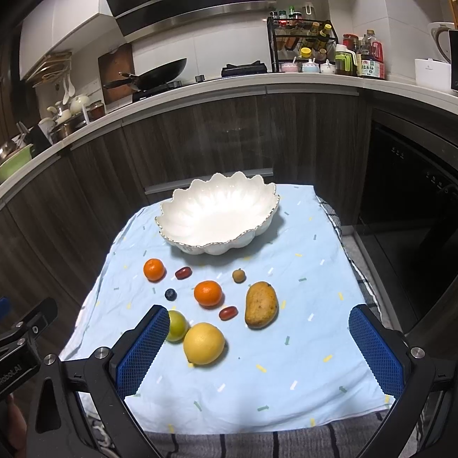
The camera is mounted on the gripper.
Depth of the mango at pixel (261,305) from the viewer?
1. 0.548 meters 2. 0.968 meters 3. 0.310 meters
3

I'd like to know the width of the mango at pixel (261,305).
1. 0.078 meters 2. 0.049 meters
2

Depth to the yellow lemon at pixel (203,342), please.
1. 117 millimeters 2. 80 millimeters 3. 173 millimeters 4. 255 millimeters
4

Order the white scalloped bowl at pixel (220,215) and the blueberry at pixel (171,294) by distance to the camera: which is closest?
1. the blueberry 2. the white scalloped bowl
1

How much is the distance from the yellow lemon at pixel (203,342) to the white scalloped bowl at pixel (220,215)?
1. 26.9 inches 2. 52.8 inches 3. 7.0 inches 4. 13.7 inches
4

